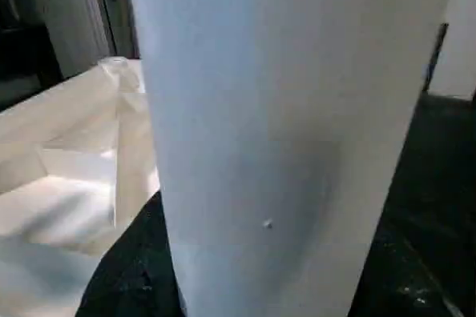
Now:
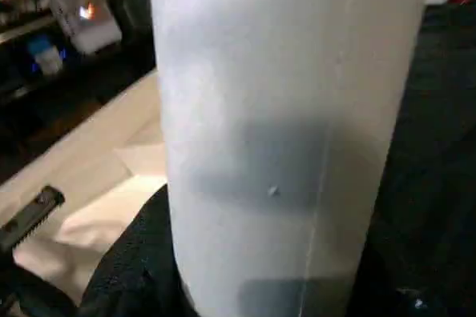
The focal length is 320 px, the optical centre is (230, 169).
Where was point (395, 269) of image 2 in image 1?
on the gripper
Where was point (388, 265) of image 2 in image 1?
on the gripper
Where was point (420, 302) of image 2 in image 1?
on the gripper
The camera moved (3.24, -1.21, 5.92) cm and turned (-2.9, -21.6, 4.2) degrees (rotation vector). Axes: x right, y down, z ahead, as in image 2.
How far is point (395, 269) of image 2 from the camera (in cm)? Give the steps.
Match in image 1: it moves with the camera, so can't triangulate
Estimated depth ~ 6.6 cm
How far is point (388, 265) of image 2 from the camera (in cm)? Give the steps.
Match in image 1: it moves with the camera, so can't triangulate
Estimated depth ~ 6.7 cm
